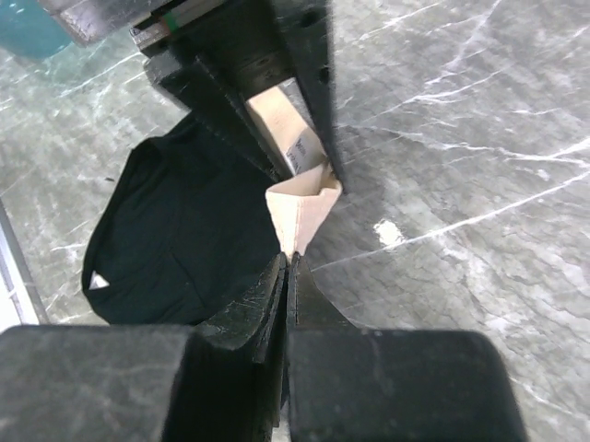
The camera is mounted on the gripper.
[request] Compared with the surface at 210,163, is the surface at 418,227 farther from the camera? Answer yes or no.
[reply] no
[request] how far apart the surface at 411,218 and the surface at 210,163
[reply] Roughly 18 centimeters in a straight line.
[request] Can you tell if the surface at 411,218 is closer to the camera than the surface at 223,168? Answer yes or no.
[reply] yes
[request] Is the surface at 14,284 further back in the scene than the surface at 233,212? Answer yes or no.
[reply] yes
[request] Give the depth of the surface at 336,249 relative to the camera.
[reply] I'd estimate 27 centimeters.
